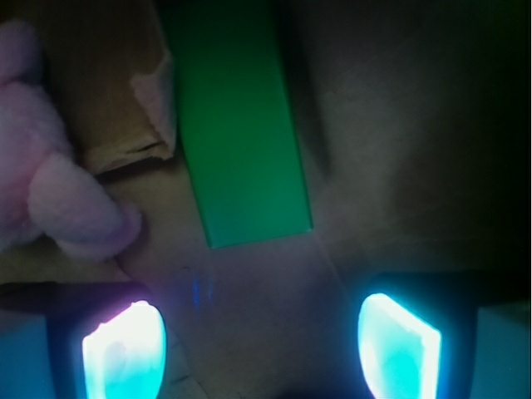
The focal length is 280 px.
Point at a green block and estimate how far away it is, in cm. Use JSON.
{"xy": [238, 124], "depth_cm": 7.4}
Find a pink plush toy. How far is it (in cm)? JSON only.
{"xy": [41, 179], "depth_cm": 5.4}
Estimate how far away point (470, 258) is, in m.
0.10
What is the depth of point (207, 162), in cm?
7.6
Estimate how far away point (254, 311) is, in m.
0.10
